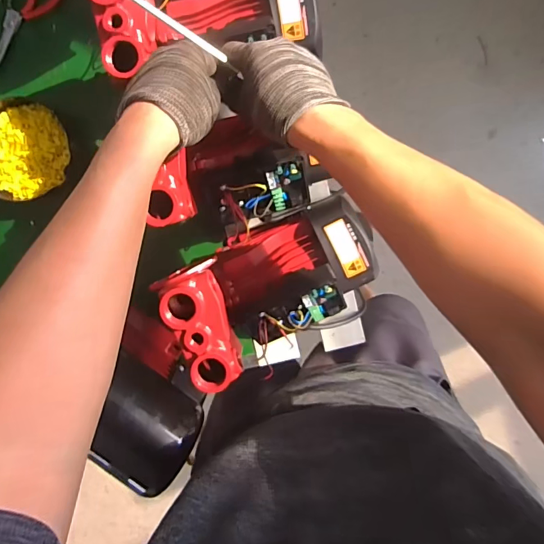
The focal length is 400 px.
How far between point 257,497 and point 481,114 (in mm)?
1323

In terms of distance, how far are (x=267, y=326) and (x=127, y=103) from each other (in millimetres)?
330

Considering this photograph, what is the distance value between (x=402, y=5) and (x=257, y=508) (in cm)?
135.1

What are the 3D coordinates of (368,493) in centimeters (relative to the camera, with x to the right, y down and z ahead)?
(6.6, 14.9, 32.2)

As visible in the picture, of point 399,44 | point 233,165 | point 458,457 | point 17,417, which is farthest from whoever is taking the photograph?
point 399,44

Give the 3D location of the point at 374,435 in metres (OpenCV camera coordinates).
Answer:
(0.081, 0.125, 0.359)

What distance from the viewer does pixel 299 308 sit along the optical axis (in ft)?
1.669

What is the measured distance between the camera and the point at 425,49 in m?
1.195

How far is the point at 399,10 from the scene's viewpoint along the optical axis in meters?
1.145

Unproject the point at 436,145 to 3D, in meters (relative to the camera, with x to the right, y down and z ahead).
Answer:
(0.538, -0.425, 1.291)

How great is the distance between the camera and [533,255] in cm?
26.0

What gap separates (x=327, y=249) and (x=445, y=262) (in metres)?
0.202

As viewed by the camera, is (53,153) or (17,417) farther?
(53,153)

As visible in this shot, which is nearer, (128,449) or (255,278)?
(128,449)

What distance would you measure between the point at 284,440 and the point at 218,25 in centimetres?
43.4

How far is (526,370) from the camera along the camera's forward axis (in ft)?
0.894

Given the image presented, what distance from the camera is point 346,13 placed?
1.148 m

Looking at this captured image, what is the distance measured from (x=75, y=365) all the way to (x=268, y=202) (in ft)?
0.970

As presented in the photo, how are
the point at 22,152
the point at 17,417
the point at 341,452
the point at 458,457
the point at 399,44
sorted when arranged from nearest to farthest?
the point at 17,417 → the point at 458,457 → the point at 341,452 → the point at 22,152 → the point at 399,44

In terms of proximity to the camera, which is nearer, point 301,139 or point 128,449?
point 301,139

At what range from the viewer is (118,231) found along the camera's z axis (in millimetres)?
283

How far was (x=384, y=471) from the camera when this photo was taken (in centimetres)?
33.1

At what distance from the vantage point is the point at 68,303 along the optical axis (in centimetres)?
26.3
